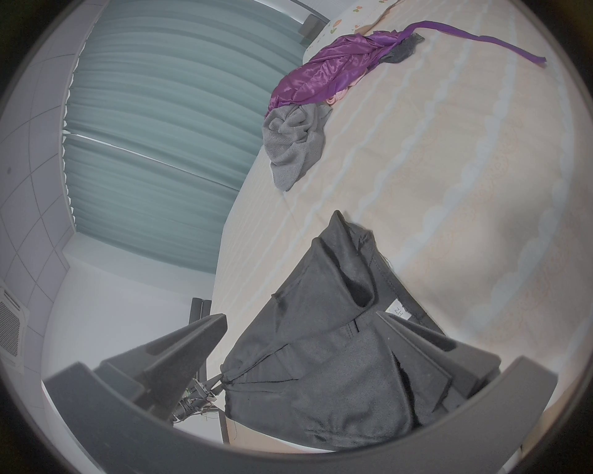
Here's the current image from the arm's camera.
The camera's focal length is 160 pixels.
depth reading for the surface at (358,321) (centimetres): 14
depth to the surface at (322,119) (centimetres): 32
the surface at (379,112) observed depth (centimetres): 19
